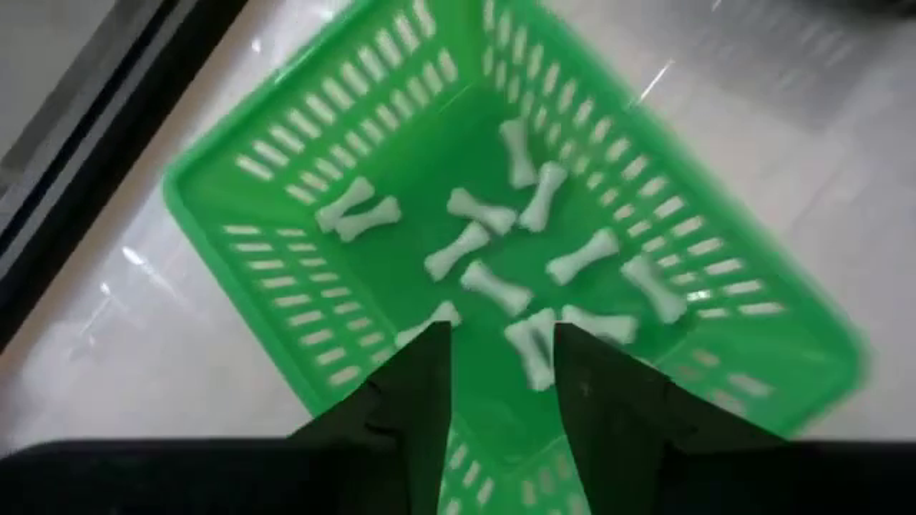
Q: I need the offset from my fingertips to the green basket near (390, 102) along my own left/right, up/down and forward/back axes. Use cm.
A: left 3.5, up 5.3, forward 6.9
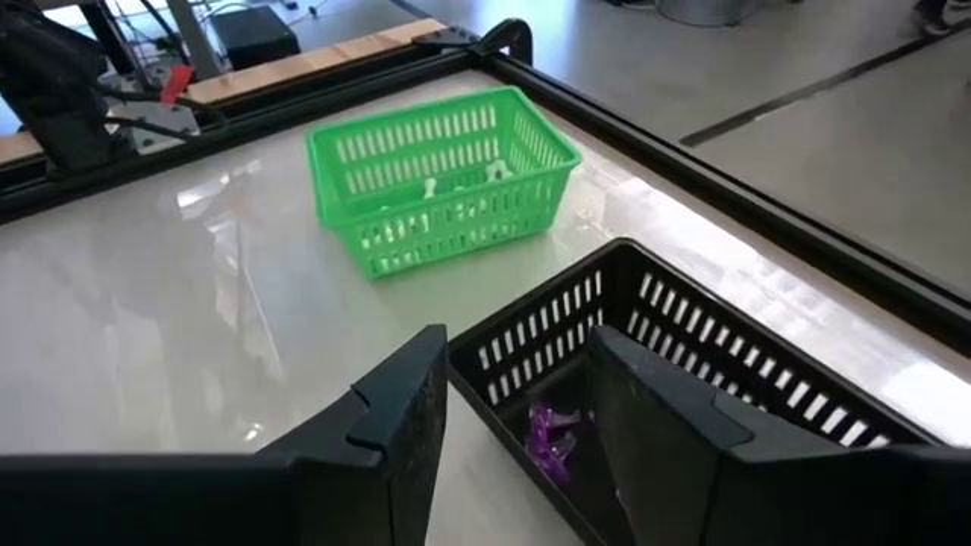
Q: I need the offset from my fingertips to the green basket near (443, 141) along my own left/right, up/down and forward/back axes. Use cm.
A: left 4.0, up 1.6, forward 27.4
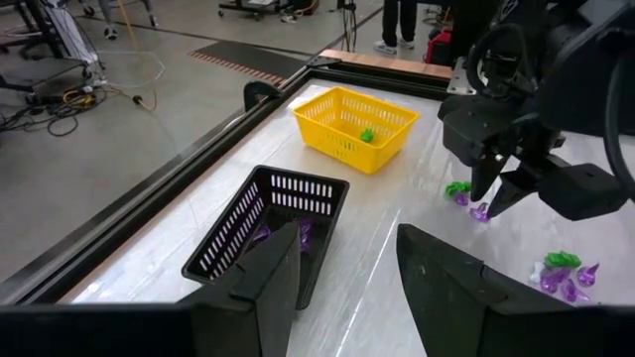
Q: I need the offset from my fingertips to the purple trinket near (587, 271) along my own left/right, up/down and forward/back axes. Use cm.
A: right 25.6, down 13.7, forward 17.2
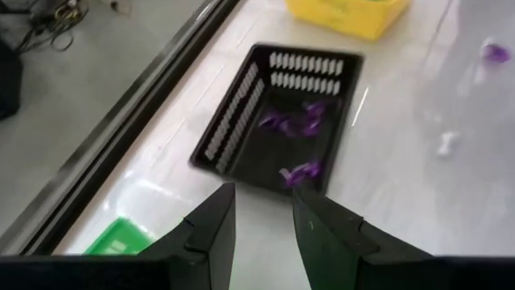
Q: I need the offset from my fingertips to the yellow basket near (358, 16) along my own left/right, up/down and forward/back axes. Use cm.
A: right 12.5, up 8.4, forward 25.9
